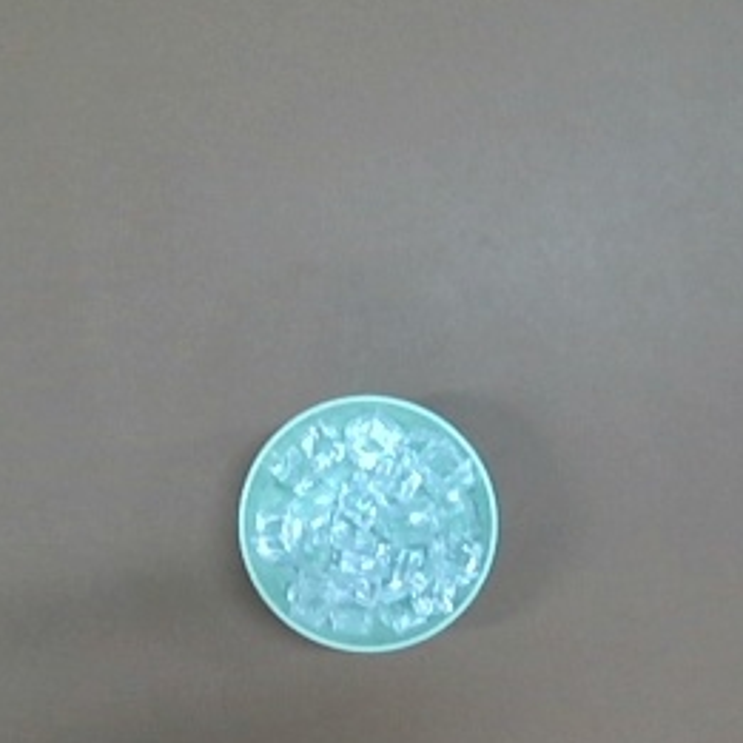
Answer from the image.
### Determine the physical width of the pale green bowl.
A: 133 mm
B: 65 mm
A: 133 mm

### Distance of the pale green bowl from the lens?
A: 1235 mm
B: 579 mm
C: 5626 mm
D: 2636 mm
B: 579 mm

